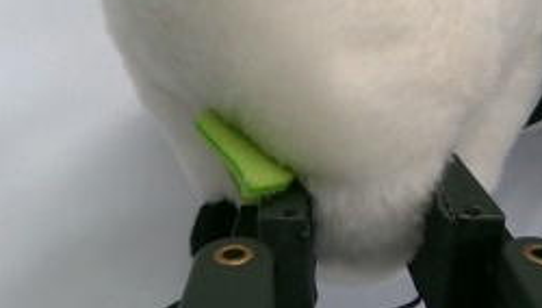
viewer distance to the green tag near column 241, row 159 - 88 mm
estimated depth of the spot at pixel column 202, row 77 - 87 mm
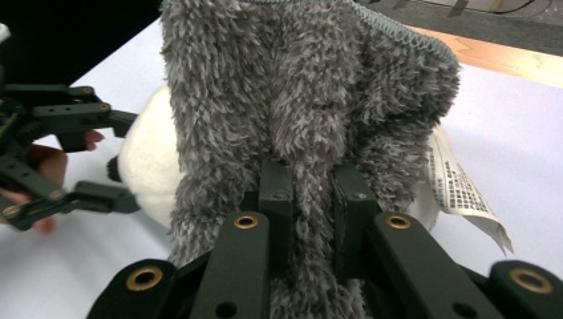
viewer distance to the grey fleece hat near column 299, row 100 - 90 mm
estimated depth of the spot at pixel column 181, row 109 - 92 mm
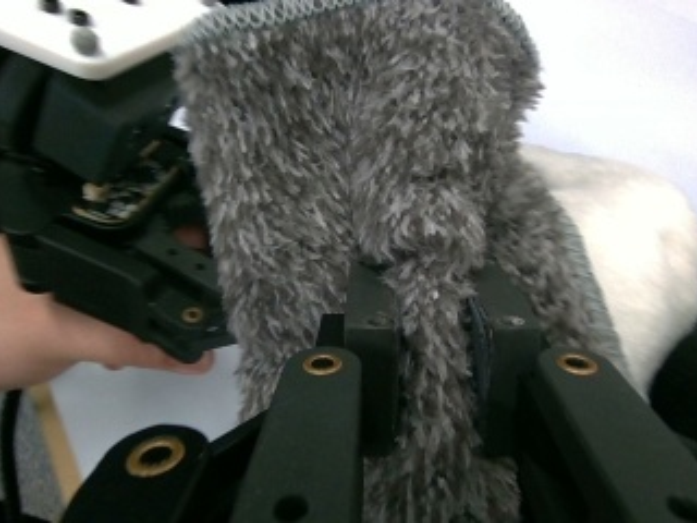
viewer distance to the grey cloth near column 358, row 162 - 96 mm
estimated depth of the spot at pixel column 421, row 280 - 86 mm
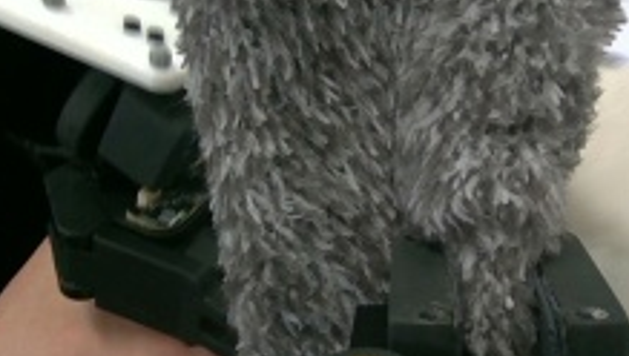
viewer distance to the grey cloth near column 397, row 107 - 97 mm
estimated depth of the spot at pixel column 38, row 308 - 226 mm
